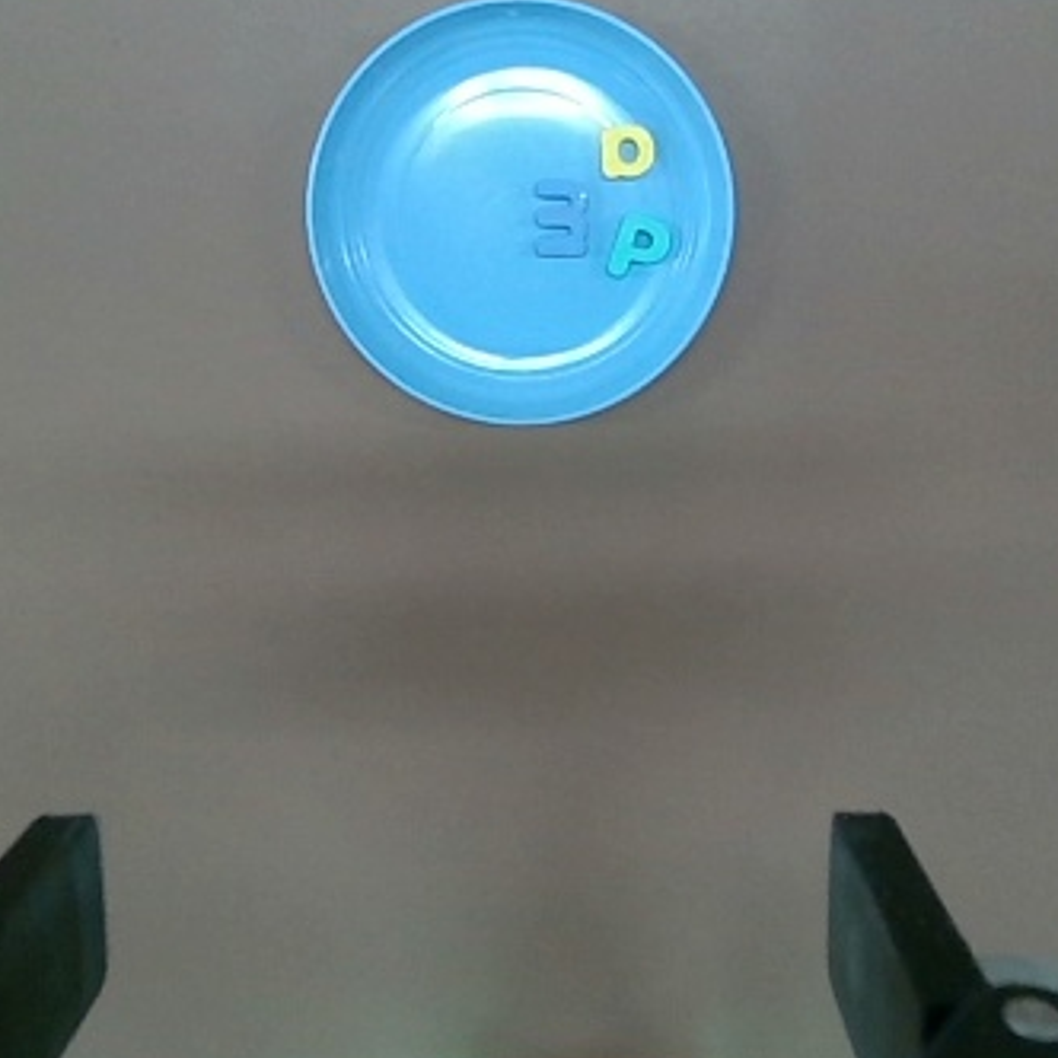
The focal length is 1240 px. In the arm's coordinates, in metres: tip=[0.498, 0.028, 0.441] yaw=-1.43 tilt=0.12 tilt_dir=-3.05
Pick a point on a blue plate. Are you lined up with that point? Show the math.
Blue plate: at (521, 199)
Spot straight below the gripper: (531, 311)
Gap right in the image ≈ -0.005 m
Gap up in the image ≈ 0.053 m
Image right, in the arm's axes = (cos(yaw), sin(yaw)) = (cos(-1.43), sin(-1.43)) = (0.140, -0.990)
Image up, in the arm's axes = (-sin(yaw), cos(yaw)) = (0.990, 0.140)
Move = gap right · image right + gap up · image up = -0.005 · (0.140, -0.990) + 0.053 · (0.990, 0.140) = (0.052, 0.012) m
Target = tip + move = (0.498, 0.028) + (0.052, 0.012) = (0.550, 0.040) m
Distance to move = √(0.052² + 0.012²) = 0.053 m
Lined up (within 0.02 m)? 0.053 ≥ 0.02, so no
